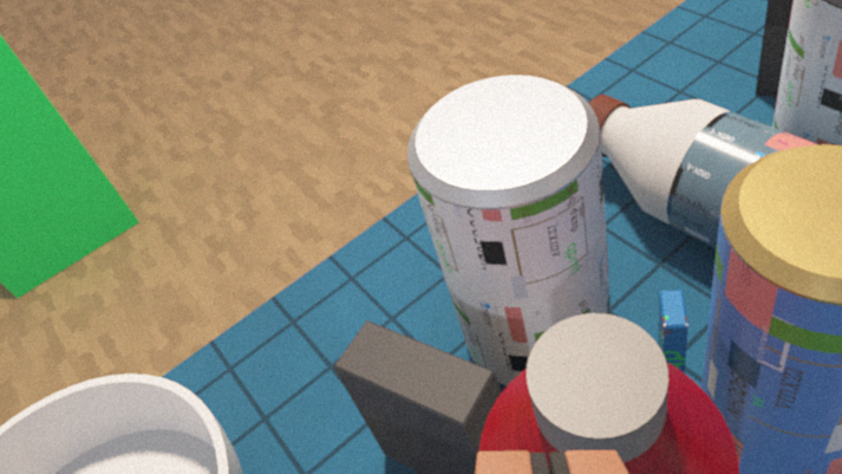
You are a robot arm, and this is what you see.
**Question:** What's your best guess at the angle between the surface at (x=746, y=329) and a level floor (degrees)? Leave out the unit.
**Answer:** 90

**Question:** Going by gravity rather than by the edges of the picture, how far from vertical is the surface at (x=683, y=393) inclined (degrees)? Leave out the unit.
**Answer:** 36

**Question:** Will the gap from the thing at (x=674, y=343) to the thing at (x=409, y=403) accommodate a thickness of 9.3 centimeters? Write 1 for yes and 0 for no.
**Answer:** 0

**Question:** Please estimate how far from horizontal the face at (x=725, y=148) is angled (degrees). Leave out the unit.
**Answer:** 17

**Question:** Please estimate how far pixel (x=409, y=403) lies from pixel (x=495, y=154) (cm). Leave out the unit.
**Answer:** 8.6

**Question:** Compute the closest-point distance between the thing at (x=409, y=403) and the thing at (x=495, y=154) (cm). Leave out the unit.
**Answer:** 2.6

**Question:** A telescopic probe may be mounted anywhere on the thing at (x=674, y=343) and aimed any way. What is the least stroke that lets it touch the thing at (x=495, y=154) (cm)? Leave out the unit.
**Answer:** 2.1

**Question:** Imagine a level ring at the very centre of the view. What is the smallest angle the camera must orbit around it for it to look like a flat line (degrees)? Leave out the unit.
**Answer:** 47

